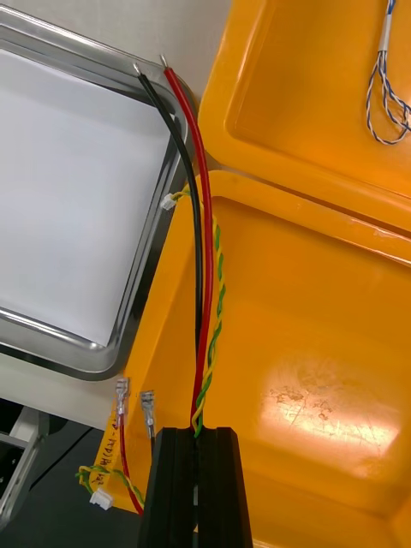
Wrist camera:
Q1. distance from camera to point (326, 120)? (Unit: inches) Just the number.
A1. 9.4

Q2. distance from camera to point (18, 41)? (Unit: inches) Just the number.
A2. 8.8

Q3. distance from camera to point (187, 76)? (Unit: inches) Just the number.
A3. 9.4

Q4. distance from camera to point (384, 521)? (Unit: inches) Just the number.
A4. 14.6

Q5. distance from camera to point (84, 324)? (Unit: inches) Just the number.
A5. 12.4

